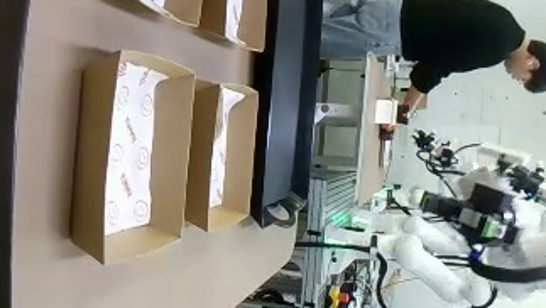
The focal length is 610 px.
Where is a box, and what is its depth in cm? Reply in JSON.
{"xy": [164, 225], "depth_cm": 51.7}
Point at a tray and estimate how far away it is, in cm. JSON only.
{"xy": [273, 131], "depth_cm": 85.1}
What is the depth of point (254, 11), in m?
0.718
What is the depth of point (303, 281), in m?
2.679
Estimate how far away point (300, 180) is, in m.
1.019
